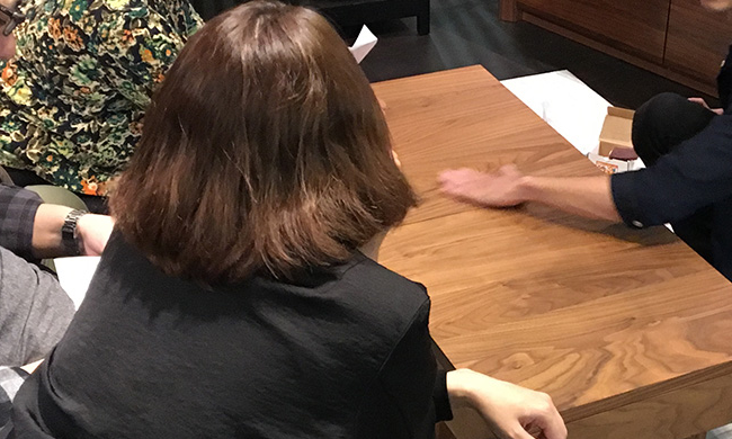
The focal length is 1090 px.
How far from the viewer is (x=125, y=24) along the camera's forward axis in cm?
199

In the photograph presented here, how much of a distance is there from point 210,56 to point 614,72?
252 centimetres

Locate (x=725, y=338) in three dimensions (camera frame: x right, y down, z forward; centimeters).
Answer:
(55, 18, 164)

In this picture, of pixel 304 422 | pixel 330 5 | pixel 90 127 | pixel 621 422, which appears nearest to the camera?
pixel 304 422

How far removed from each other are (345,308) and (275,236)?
3.7 inches

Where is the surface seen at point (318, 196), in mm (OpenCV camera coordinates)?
(-46, -22, 1050)

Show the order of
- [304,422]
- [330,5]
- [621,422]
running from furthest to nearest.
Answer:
[330,5], [621,422], [304,422]

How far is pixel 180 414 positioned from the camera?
3.32 ft

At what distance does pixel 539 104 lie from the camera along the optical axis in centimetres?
312

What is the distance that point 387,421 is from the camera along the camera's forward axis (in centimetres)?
108

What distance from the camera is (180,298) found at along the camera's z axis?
1.04 m

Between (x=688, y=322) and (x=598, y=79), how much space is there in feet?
5.87

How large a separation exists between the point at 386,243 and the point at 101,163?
0.64m

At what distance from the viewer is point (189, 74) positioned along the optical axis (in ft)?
3.47

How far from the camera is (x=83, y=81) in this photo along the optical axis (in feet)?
6.75

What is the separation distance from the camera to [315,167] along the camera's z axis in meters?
1.06

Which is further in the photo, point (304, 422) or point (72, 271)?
point (72, 271)

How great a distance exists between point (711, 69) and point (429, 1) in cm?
105

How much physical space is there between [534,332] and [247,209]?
739 mm

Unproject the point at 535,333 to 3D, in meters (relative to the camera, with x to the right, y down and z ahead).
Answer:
(0.26, 0.17, 1.65)

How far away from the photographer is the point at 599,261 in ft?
5.93

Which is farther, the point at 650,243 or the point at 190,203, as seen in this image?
the point at 650,243

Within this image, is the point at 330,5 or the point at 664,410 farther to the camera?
the point at 330,5
